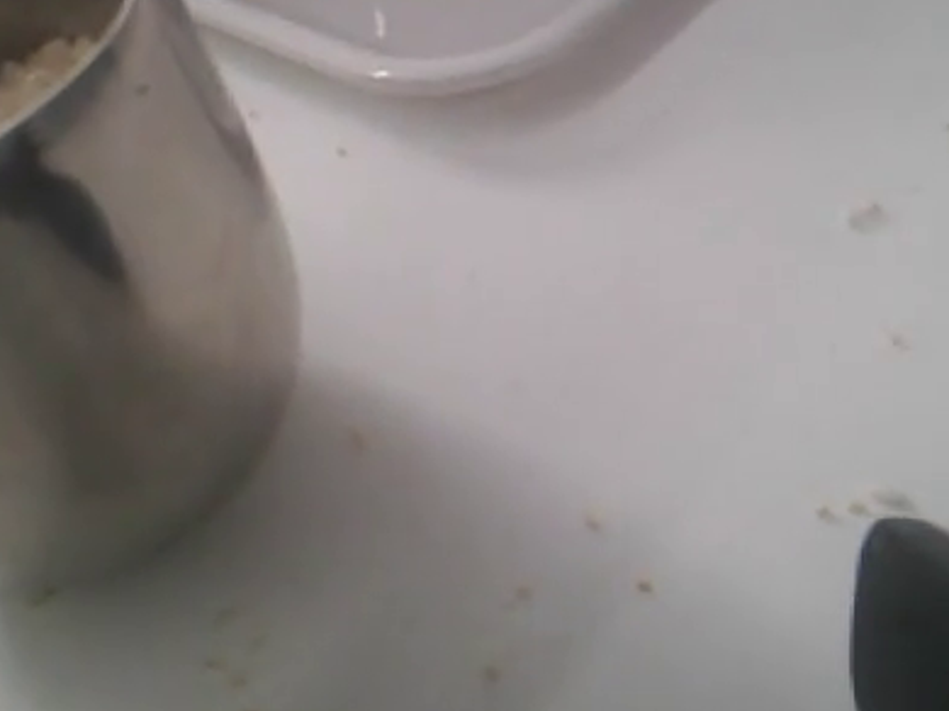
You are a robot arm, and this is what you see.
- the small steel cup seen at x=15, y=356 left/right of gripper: left
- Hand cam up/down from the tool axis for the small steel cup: up
